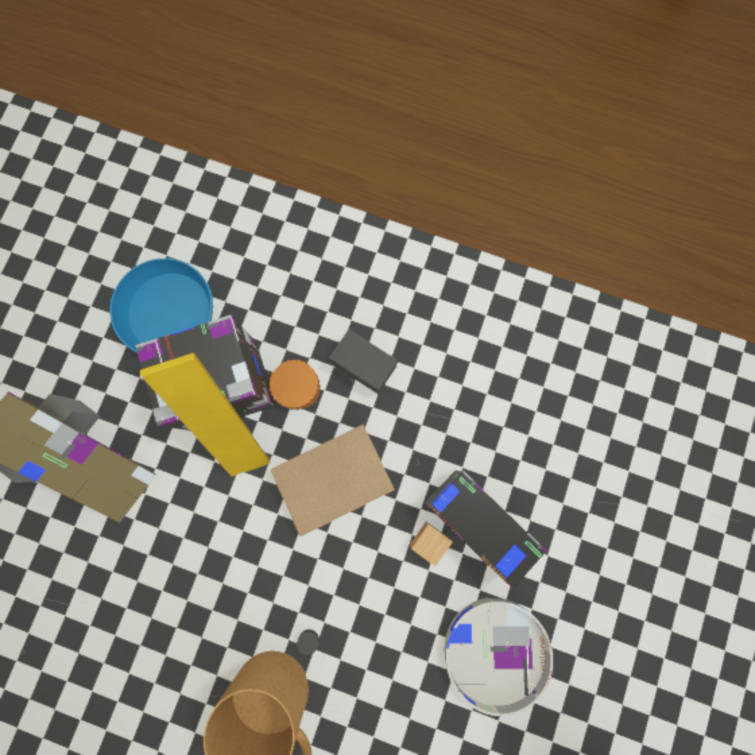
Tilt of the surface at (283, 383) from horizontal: 0°
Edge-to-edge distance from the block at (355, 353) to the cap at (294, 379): 0.9 inches
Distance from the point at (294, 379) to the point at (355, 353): 3.1 inches
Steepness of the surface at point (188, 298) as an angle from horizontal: 0°
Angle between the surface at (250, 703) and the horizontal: 0°
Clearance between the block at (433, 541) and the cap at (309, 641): 5.7 inches
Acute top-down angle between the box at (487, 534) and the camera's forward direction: 46°
